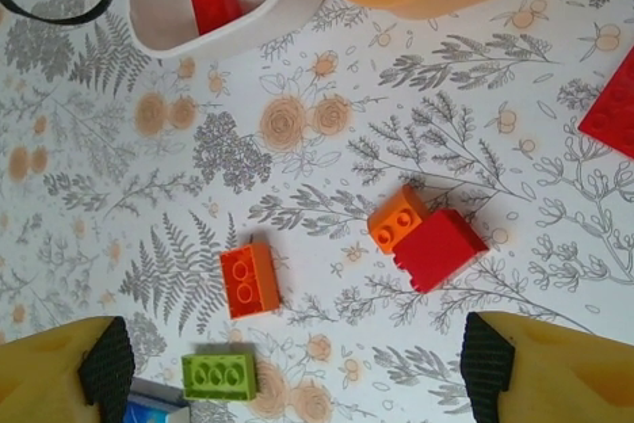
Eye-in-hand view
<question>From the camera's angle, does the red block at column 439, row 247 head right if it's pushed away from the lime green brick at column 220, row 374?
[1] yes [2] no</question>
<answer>[1] yes</answer>
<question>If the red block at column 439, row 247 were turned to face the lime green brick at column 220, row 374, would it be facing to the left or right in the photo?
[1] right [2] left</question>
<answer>[2] left</answer>
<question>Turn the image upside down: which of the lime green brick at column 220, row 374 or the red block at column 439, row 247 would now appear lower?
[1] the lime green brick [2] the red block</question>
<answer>[2] the red block</answer>
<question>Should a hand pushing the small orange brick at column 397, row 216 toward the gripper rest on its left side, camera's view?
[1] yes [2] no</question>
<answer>[2] no</answer>
